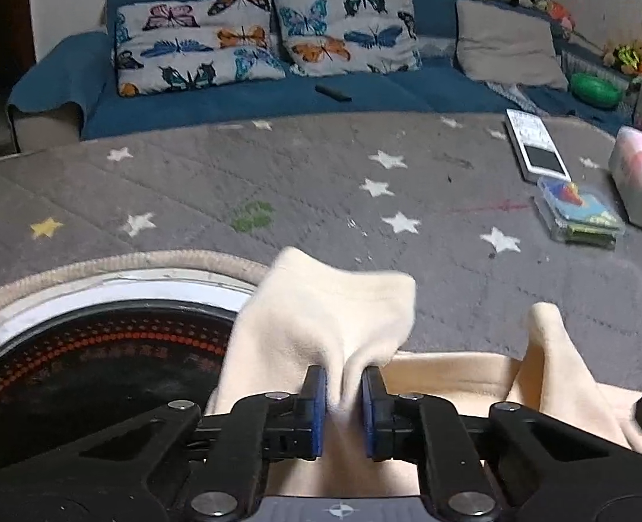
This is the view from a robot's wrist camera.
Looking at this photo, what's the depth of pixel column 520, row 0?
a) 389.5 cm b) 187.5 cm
b)
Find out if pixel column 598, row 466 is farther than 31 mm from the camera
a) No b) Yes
b)
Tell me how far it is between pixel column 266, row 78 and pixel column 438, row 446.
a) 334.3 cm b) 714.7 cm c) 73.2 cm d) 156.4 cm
d)
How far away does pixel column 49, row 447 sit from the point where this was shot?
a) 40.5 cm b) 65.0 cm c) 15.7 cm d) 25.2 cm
c)
